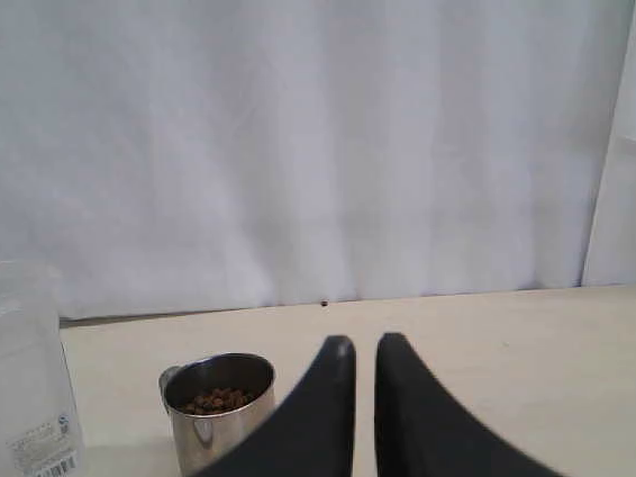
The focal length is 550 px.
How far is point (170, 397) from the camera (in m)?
0.41
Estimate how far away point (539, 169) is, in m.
0.70
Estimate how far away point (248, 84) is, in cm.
63.1
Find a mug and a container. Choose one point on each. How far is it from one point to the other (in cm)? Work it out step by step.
Mug: pixel (218, 421), depth ≈ 38.2 cm
Container: pixel (27, 383), depth ≈ 39.1 cm
Difference in the image plane ≈ 13.7 cm
Depth difference = 39.1 - 38.2 = 0.9 cm
Total distance = √(difference in the image plane² + depth difference²) = √(13.7² + 0.9²) = 13.7 cm
